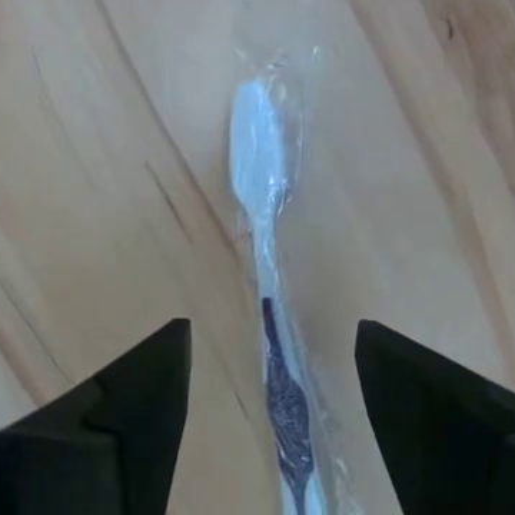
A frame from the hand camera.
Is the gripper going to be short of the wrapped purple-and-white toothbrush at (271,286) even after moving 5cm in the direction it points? nope
